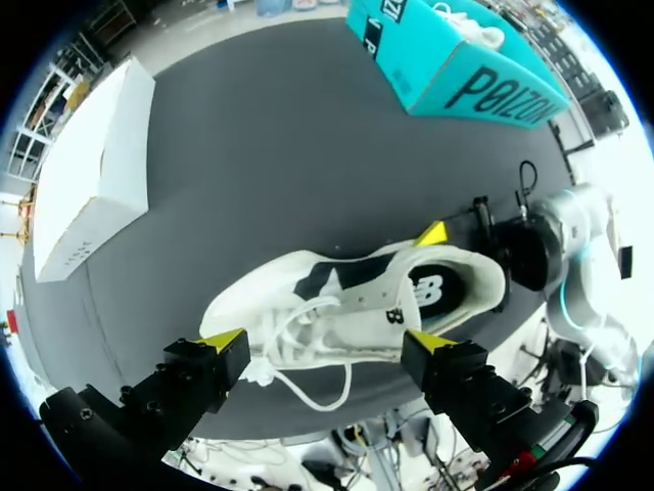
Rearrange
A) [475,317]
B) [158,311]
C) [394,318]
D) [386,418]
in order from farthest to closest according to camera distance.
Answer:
[386,418] → [475,317] → [158,311] → [394,318]

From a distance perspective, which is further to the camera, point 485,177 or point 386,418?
point 386,418

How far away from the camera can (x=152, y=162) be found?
21.8cm

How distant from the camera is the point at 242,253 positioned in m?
0.23

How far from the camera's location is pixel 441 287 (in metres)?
0.20

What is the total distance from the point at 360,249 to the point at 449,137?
22.1 cm

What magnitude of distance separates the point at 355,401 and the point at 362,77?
0.46 meters

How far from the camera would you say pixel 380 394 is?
0.794 feet

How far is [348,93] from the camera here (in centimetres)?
24.2

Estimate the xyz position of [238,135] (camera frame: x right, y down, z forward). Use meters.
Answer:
(-0.114, -0.147, 0.230)

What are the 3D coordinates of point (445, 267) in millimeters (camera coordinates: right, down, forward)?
(121, 17, 200)

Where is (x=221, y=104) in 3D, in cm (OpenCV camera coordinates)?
(-15.2, -20.8, 22.8)

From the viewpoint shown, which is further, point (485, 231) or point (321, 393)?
point (321, 393)

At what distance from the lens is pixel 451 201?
9.89 inches

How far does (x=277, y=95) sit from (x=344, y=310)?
280 millimetres

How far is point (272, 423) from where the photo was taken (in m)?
0.23

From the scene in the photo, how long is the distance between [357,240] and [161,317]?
0.28 m

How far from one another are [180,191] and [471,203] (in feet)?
1.30

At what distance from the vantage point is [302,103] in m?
0.24

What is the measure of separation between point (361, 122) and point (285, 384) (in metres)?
0.35

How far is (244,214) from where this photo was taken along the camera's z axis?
231mm

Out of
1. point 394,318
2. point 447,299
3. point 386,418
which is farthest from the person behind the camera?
point 386,418
